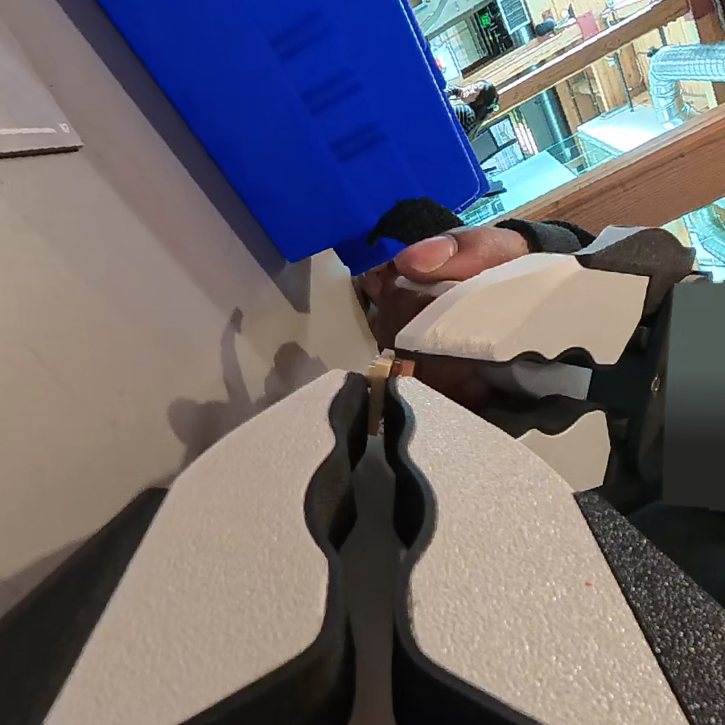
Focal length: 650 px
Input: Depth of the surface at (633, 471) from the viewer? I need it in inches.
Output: ~8 in.
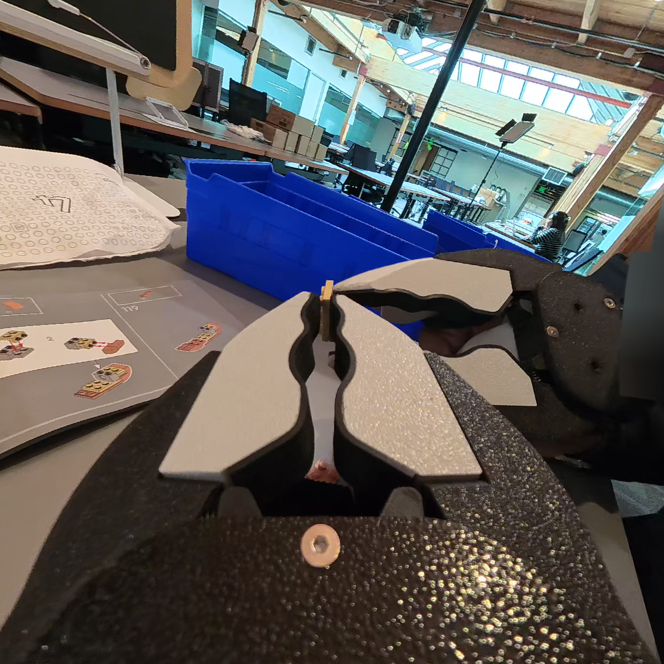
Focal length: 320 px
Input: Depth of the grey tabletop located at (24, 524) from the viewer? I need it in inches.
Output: ~5 in.
